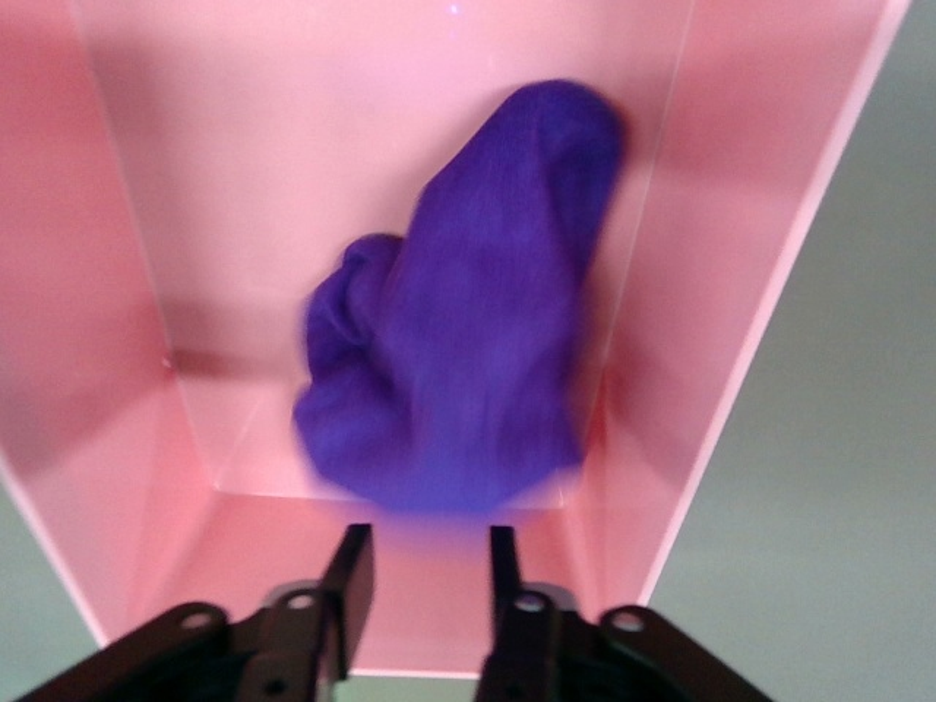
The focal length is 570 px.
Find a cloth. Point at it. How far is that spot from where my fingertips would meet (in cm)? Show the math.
Where the fingertips would meet: at (434, 559), depth ≈ 16.4 cm
Cloth: at (468, 306), depth ≈ 20.6 cm
Ahead = object depth - fingertip depth = 20.6 - 16.4 = 4.2 cm
Right of the fingertips ≈ 1.0 cm
Down from the fingertips ≈ -7.7 cm
Total distance = sqrt(ahead^2 + right^2 + down^2) = sqrt(4.2^2 + 1.0^2 + (-7.7)^2) = 8.8 cm
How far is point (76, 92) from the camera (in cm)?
20.3
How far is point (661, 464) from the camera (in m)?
0.214
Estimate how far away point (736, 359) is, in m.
0.164
